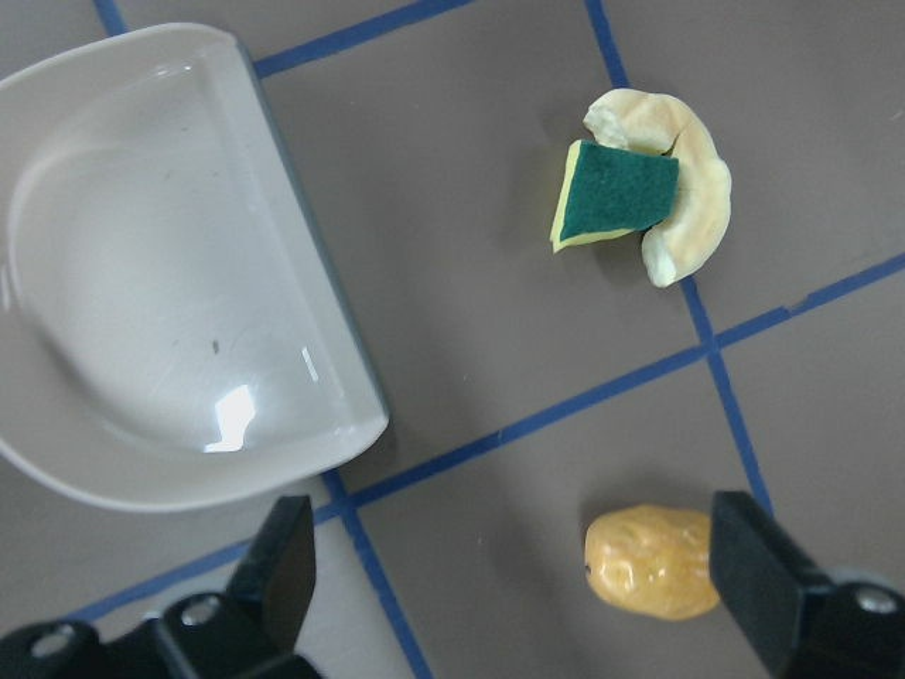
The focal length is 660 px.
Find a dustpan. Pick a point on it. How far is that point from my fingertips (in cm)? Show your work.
Where the fingertips would meet: at (511, 498), depth ≈ 15.9 cm
Dustpan: at (156, 282), depth ≈ 35.0 cm
Forward = object depth − fingertip depth = 35.0 − 15.9 = 19.1 cm
Right of the fingertips ≈ -17.4 cm
Down from the fingertips ≈ -6.8 cm
Distance = √(forward² + right² + down²) = √(19.1² + (-17.4)² + (-6.8)²) = 26.7 cm
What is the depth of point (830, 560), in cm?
43.1
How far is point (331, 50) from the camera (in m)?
0.350
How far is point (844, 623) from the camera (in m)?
0.091
